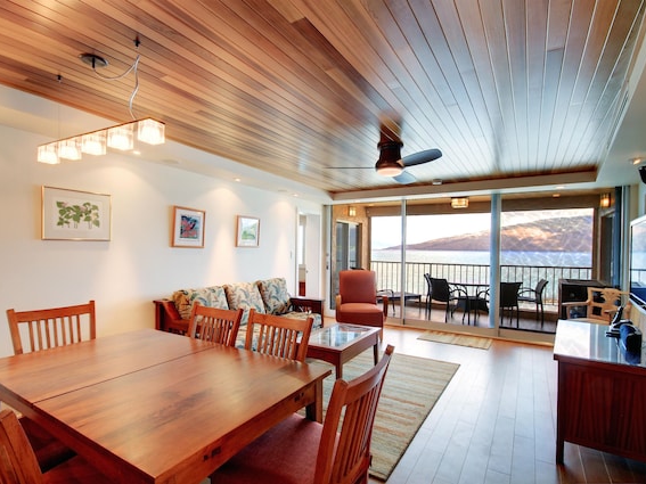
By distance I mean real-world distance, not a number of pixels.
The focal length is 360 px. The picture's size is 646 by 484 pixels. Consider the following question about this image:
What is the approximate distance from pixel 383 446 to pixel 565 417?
48.0 inches

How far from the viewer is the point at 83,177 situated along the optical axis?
10.8ft

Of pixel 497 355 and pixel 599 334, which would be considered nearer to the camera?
pixel 599 334

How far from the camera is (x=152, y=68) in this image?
2102 mm

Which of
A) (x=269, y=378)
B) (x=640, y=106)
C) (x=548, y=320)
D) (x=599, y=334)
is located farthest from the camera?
(x=548, y=320)

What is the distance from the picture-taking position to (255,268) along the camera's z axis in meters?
5.35

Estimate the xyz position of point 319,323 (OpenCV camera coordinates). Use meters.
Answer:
(-0.04, 1.07, 4.68)

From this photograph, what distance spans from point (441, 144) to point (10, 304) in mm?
3942

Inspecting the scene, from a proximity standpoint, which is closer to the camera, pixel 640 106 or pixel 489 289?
pixel 640 106

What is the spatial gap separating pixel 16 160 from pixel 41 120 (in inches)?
20.1

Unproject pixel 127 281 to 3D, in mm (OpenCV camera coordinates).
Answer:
(-2009, 409, 3676)

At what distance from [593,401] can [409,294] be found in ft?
14.1

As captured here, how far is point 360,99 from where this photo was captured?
2.45 m

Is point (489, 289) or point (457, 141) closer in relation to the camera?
point (457, 141)

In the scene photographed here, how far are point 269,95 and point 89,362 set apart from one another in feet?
6.38

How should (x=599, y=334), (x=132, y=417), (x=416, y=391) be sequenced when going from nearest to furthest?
1. (x=132, y=417)
2. (x=599, y=334)
3. (x=416, y=391)

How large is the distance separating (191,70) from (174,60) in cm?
12

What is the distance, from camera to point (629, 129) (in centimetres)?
246

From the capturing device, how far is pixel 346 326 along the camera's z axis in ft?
13.9

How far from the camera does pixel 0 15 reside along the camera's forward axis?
1609 millimetres

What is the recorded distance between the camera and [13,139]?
2.82m

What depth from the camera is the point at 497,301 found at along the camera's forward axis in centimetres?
564

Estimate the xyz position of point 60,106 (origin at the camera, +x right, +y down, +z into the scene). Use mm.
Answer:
(-1931, -999, 2643)
